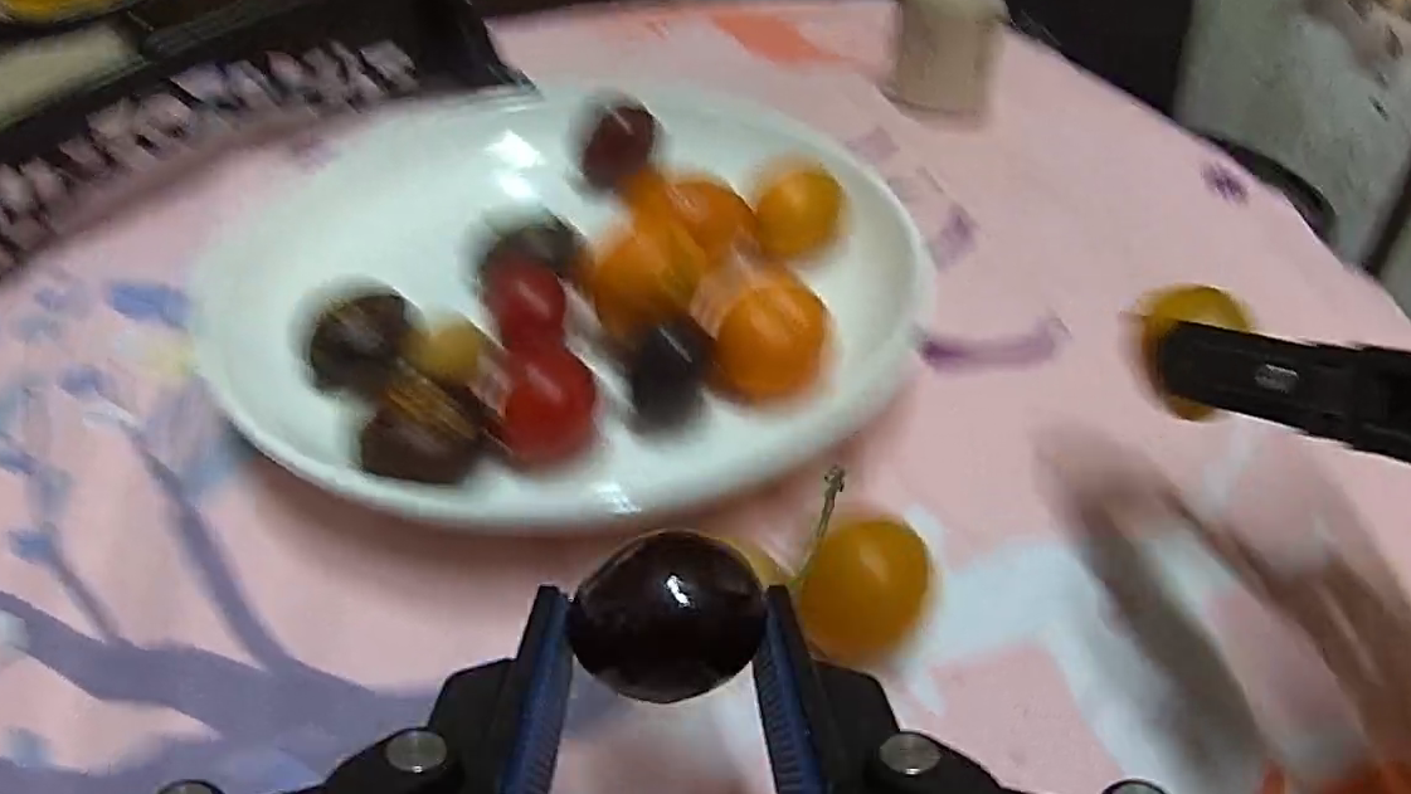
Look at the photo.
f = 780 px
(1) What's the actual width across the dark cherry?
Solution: Just about 2.9 cm.
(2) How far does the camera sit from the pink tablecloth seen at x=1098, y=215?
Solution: 33.5 cm or so.
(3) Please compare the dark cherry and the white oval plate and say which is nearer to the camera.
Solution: The dark cherry is closer.
